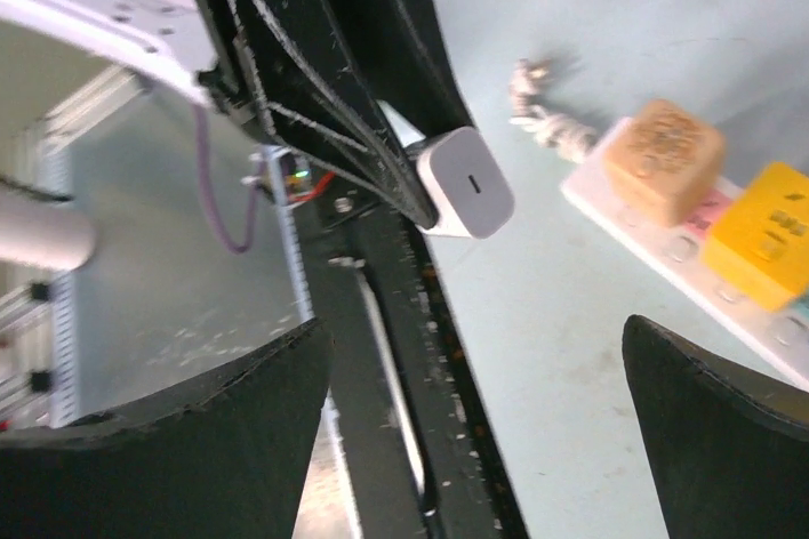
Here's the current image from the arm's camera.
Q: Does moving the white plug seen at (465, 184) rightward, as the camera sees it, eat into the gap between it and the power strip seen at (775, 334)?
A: yes
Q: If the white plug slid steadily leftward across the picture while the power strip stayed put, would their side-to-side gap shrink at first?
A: no
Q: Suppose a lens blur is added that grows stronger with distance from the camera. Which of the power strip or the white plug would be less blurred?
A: the white plug
